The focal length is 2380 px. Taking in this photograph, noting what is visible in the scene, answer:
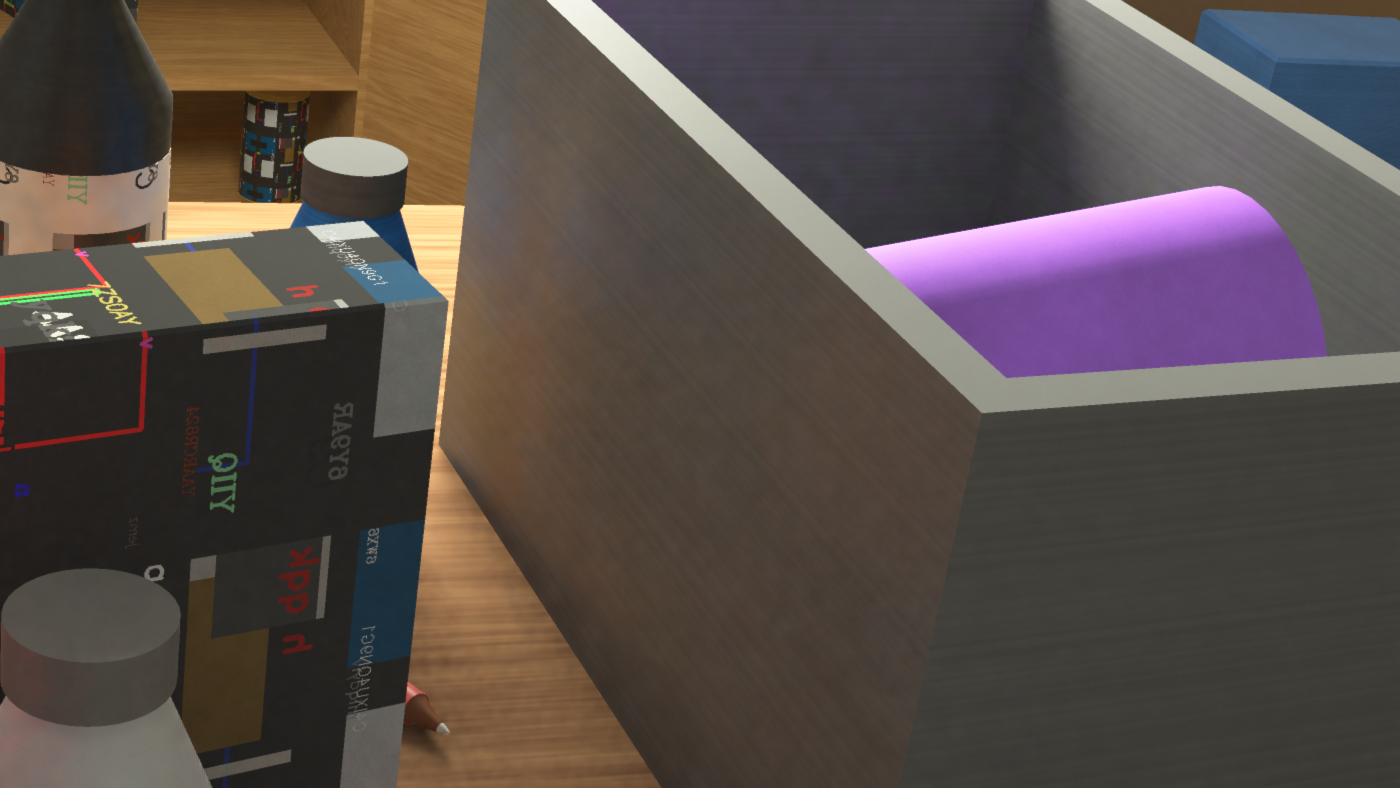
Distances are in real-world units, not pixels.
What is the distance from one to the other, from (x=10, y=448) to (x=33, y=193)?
30.4 cm

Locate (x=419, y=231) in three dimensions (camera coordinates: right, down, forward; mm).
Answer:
(-112, -65, 946)

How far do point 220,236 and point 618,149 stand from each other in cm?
18.5

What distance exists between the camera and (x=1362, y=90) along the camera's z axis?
2.32 meters

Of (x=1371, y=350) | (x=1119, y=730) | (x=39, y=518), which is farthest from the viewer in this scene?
(x=1371, y=350)

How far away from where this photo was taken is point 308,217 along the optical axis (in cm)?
68.4

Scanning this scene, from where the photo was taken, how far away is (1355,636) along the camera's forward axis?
555 mm

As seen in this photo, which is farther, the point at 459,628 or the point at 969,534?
the point at 459,628

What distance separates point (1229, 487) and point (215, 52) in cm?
198.1

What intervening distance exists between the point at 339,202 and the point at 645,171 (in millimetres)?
104

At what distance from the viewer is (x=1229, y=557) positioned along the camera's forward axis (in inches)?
20.69

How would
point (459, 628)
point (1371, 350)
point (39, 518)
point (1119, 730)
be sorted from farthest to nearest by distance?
1. point (459, 628)
2. point (1371, 350)
3. point (1119, 730)
4. point (39, 518)

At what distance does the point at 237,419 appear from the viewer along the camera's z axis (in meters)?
0.45

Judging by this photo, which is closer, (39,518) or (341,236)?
(39,518)

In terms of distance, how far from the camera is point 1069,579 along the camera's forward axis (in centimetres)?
50.9

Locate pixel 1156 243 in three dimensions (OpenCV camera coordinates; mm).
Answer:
(112, -37, 586)

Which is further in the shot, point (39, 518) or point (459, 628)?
point (459, 628)

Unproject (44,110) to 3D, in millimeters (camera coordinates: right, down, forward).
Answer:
(-193, -84, 701)

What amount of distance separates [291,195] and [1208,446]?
2.03 meters

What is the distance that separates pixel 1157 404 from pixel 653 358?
16.8 cm

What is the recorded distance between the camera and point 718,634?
598 mm

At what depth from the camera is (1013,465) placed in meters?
0.49

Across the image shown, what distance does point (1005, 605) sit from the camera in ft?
1.66
